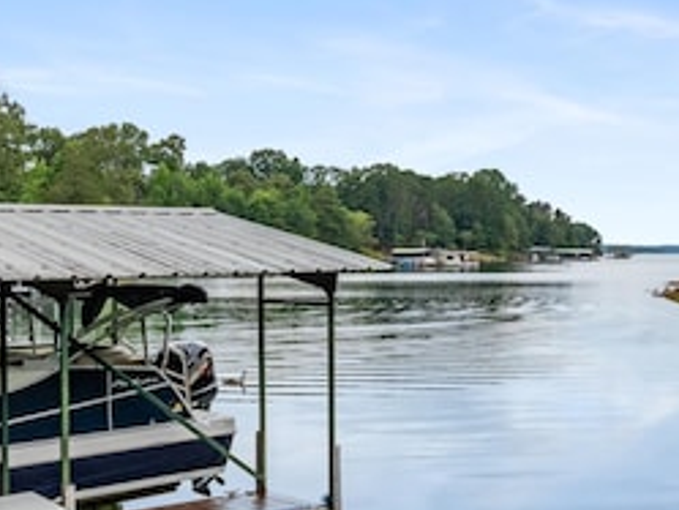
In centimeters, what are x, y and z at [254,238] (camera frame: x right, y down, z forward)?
(-90, -18, 1273)

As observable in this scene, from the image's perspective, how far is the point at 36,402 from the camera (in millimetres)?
12366

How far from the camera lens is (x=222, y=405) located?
952 inches

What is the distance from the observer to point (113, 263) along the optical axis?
1043 centimetres

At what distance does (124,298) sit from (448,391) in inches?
513

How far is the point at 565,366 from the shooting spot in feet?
100

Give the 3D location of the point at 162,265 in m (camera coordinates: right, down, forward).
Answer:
(-1.56, 0.10, 10.52)

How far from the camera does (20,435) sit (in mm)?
12282

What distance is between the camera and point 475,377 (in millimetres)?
28184

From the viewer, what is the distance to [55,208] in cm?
1305

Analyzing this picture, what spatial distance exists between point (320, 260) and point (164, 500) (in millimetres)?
4865

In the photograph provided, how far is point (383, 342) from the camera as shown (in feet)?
124

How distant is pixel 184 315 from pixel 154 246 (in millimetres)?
39082

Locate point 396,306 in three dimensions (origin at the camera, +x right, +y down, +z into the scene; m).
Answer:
(2.89, 2.58, 58.77)

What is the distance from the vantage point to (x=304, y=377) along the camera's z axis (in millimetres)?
28112
